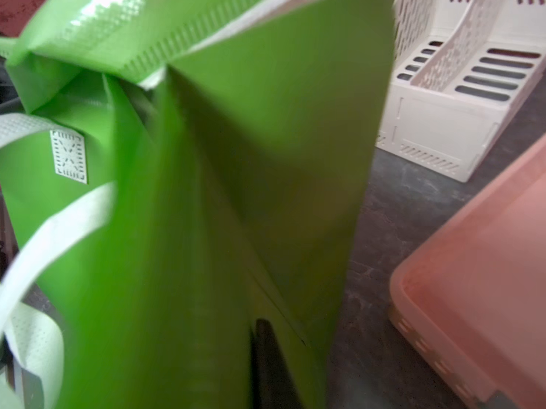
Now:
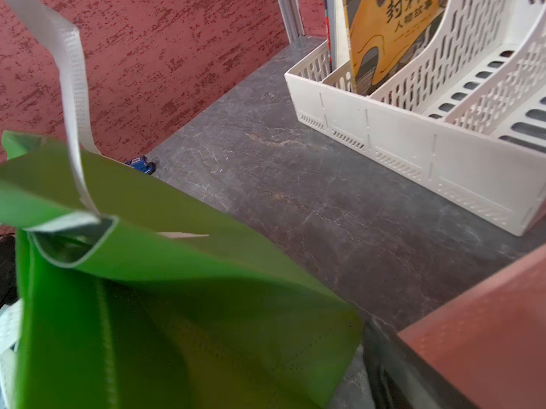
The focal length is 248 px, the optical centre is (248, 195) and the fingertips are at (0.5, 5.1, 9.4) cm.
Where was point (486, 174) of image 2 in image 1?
[443, 129]
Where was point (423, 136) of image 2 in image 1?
[391, 101]
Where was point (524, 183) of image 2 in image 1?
[472, 132]
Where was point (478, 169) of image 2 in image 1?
[436, 125]
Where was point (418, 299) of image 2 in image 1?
[396, 244]
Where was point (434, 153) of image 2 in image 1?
[399, 116]
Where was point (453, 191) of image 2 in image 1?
[412, 150]
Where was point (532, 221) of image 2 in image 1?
[476, 167]
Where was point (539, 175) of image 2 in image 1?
[485, 123]
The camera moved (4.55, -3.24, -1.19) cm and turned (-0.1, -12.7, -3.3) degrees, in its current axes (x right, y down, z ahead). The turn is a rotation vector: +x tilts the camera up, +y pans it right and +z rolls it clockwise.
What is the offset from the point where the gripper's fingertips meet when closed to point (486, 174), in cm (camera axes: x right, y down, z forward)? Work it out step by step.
Same point in image 1: (443, 129)
Lens distortion: small
With the camera's turn undone = (443, 129) rotated by (0.1, 12.7, 3.3) degrees = (558, 128)
Disparity in x = 558 - 486 = 72 px
Pixels from centre = 558 - 248 = 310 px
Depth = (focal length * move right - pixels from centre * move ahead) / disparity = (248 * 4.55 - 310 * (-1.19)) / 72 = (1128.4 - (-368.9)) / 72 = 1497.3 / 72 = 20.8 cm
Right of the camera ~ 20.0 cm
Down from the camera ~ -1.6 cm
From the fingertips = (right, down, depth) - fingertips = (20.0, -1.6, 20.8) - (0.5, 5.1, 9.4) = (19.5, -6.7, 11.4) cm
Between the fingers? no
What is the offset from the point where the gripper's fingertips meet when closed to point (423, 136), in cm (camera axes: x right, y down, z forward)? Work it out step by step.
Same point in image 1: (391, 101)
Lens distortion: small
With the camera's turn undone = (391, 101) rotated by (0.1, 12.7, 3.3) degrees = (483, 95)
Disparity in x = 483 - 423 = 60 px
Pixels from centre = 483 - 248 = 235 px
Depth = (focal length * move right - pixels from centre * move ahead) / disparity = (248 * 4.55 - 235 * (-1.19)) / 60 = (1128.4 - (-279.65)) / 60 = 1408.05 / 60 = 23.5 cm
Right of the camera ~ 16.6 cm
Down from the camera ~ -5.1 cm
From the fingertips = (right, down, depth) - fingertips = (16.6, -5.1, 23.5) - (0.5, 5.1, 9.4) = (16.1, -10.2, 14.1) cm
Between the fingers? no
